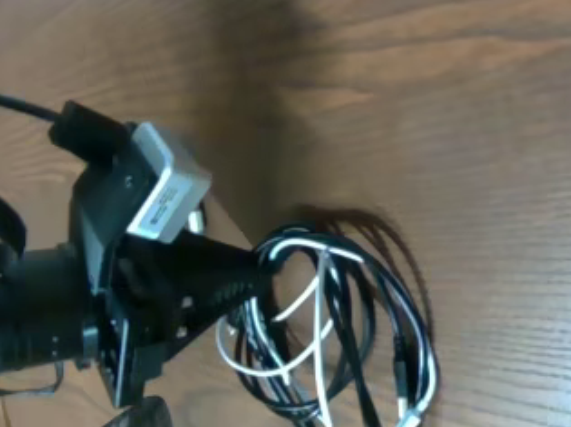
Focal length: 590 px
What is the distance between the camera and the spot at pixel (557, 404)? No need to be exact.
24 cm.

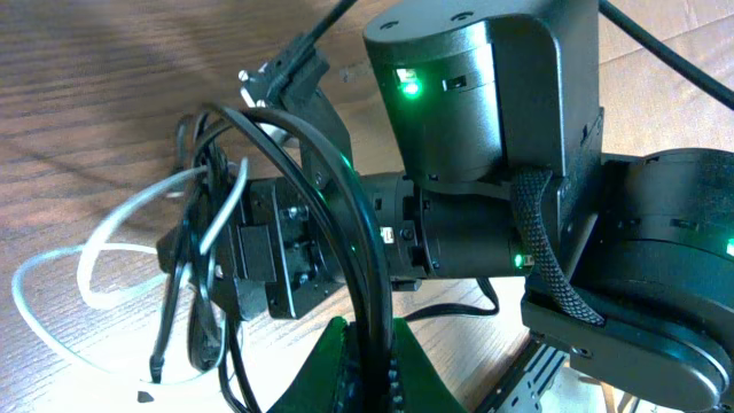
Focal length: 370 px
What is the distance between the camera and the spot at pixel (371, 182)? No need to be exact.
18 cm.

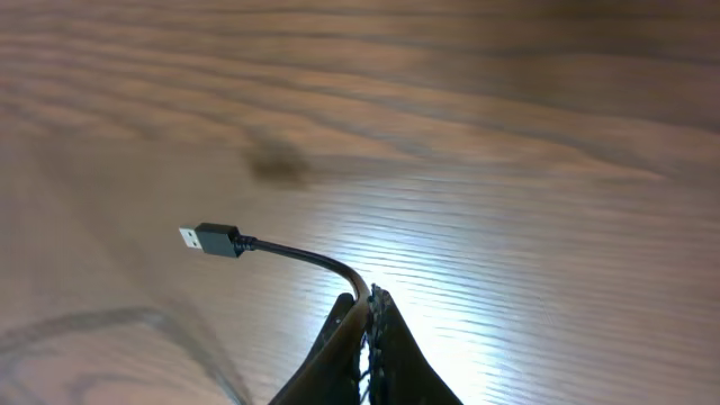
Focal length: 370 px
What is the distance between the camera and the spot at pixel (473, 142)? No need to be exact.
18 cm.

